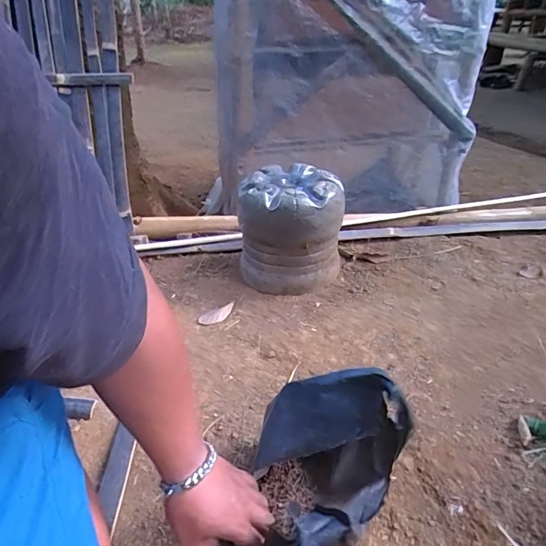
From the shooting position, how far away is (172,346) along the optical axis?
367 mm

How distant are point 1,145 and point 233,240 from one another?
1004 mm

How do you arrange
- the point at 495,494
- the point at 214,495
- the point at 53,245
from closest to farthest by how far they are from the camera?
1. the point at 53,245
2. the point at 214,495
3. the point at 495,494

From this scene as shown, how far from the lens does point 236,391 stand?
745 millimetres

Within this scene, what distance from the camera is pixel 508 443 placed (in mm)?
610

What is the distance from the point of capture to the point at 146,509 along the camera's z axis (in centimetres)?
56.3

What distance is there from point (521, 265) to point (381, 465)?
805 mm

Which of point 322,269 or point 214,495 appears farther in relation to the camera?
point 322,269

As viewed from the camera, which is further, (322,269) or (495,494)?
(322,269)

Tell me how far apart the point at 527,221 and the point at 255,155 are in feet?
2.88

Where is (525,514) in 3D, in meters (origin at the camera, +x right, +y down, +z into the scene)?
(0.317, 0.304, 0.522)

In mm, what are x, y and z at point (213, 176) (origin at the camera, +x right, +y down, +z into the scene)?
(-289, -469, 2012)

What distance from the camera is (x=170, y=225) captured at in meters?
1.25

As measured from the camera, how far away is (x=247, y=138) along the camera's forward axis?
4.147ft

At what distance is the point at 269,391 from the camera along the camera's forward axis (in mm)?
740

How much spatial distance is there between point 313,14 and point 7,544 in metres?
1.24

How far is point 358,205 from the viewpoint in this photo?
1.45 meters

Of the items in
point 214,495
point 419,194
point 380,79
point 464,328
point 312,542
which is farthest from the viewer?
point 419,194

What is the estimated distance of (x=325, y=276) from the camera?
96.8cm

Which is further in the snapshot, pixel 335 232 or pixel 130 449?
pixel 335 232

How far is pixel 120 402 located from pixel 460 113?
1.35 m

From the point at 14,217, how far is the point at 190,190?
1.94 m

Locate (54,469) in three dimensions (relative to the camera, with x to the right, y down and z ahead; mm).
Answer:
(-184, 166, 350)
